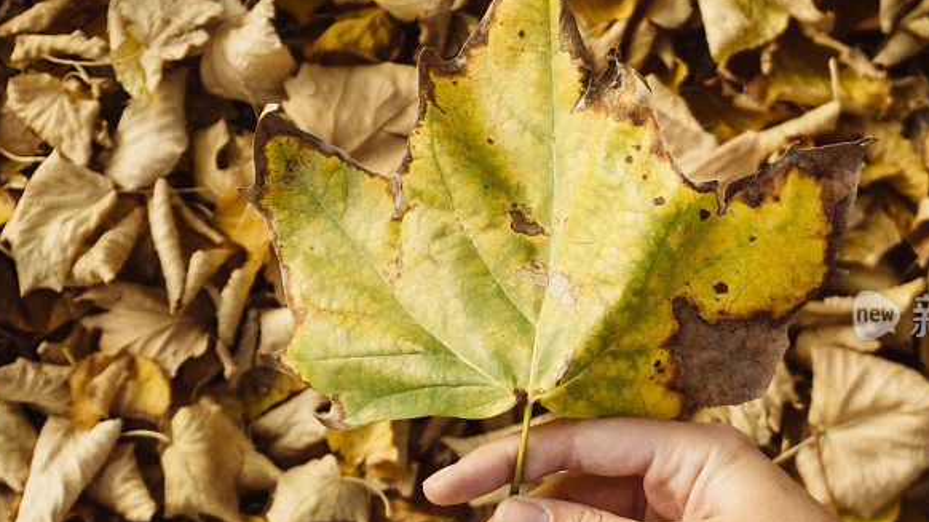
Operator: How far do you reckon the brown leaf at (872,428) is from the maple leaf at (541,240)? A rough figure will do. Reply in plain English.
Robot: Roughly 20 centimetres in a straight line.
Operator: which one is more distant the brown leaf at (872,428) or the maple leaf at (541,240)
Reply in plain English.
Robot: My answer is the brown leaf.
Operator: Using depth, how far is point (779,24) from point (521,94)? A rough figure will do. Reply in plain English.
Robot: Approximately 19 centimetres.
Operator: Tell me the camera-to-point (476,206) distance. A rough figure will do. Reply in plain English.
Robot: About 36 centimetres.
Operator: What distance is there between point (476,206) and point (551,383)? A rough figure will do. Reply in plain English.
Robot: 6 centimetres or so.
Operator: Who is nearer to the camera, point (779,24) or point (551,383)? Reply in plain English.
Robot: Point (551,383) is the nearer one.
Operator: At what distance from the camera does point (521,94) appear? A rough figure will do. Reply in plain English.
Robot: I'd say 35 centimetres.
